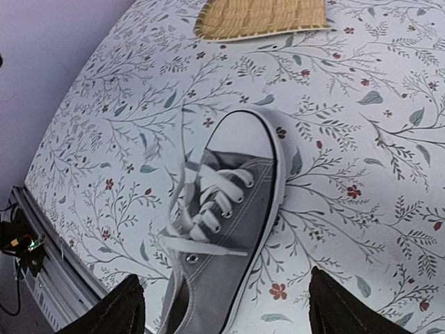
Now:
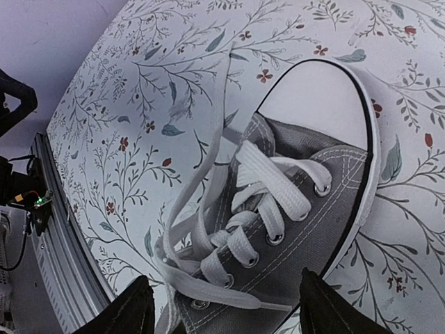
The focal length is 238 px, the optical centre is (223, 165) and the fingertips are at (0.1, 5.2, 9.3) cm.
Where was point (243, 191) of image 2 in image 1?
[205, 192]
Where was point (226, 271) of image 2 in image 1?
[204, 235]
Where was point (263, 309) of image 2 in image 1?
[230, 255]
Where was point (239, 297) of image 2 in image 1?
[215, 248]
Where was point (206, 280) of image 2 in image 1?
[195, 240]
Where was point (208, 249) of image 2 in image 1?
[192, 226]
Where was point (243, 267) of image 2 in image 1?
[213, 232]
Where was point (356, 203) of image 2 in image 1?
[271, 189]
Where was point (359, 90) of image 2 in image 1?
[265, 125]
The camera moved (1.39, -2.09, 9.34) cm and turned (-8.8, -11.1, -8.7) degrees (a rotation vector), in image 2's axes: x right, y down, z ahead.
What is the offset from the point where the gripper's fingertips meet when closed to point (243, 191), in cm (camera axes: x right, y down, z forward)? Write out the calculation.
In image 1: (205, 192)
Lens distortion: small
Corrected for the turn = (205, 192) rotated by (8.8, 11.1, 8.7) degrees = (250, 156)
Shift in y = 156 - 191 = -35 px
Pixels from centre = 156 - 165 = -9 px
Depth = (focal length * move down - pixels from centre * move ahead) / shift = (238 * (-2.09) - (-9) * 9.34) / (-35) = (-497.42 - (-84.06)) / (-35) = -413.36 / (-35) = 11.8 cm
Right of the camera = (x - centre x) * depth / focal length = (243 - 223) * 11.8 / 238 = 1.0 cm
Down from the camera = (y - centre y) * depth / focal length = (191 - 165) * 11.8 / 238 = 1.3 cm
From the fingertips = (right, down, depth) - fingertips = (1.0, 1.3, 11.8) - (0.1, 5.2, 9.3) = (0.9, -3.9, 2.5) cm
If I closed now, would that point be between the fingertips? no
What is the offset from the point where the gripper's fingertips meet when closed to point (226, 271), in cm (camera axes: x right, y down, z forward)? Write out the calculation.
In image 1: (204, 235)
Lens distortion: too large to triangulate
Estimated depth: about 9.9 cm
Right of the camera: about 0.1 cm
Down from the camera: about 4.7 cm
From the fingertips = (right, down, depth) - fingertips = (0.1, 4.7, 9.9) - (0.1, 5.2, 9.3) = (0.0, -0.5, 0.6) cm
If I closed now, would that point be between the fingertips? maybe
